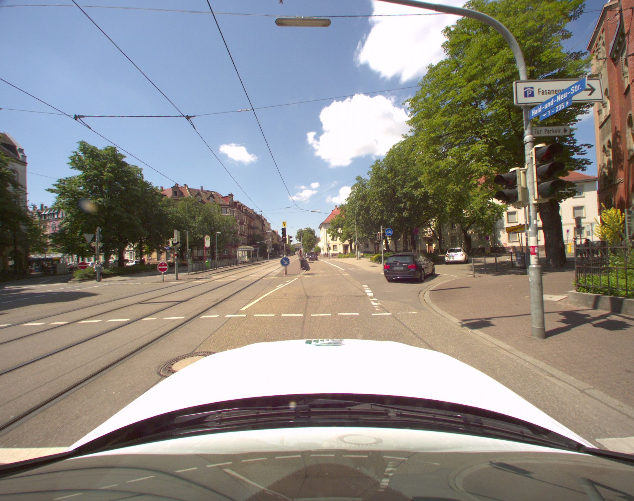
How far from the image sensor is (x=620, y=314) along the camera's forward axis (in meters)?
4.56

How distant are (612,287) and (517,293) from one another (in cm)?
204

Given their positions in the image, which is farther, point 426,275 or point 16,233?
point 16,233

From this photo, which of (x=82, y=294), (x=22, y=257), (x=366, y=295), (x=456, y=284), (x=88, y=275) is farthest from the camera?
(x=22, y=257)

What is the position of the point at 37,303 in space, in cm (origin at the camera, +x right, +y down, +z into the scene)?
(-1124, 212, 940)

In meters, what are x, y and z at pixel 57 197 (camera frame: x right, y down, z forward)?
(-28.44, -5.51, 25.57)

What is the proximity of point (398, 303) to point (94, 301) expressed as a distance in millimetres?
11243

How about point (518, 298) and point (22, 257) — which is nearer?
point (518, 298)

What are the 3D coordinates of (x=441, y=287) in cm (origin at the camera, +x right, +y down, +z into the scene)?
(487, 152, 960)

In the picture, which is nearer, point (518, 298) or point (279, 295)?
point (518, 298)

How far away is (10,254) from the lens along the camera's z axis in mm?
31487

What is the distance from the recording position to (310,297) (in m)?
8.04

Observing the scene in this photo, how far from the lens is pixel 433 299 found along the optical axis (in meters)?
7.43

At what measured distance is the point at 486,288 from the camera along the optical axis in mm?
8352

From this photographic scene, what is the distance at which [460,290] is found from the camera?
843 cm

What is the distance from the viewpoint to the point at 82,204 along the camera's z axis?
21845 mm

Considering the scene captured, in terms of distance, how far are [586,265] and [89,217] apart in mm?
36616

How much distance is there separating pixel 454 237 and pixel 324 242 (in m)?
35.5

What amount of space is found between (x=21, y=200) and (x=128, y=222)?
57.6ft

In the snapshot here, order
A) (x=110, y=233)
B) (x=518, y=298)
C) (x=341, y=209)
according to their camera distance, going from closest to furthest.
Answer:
(x=518, y=298), (x=110, y=233), (x=341, y=209)

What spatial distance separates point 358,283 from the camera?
37.6ft

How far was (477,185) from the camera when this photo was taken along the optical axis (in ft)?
34.7

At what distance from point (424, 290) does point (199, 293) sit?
915 cm
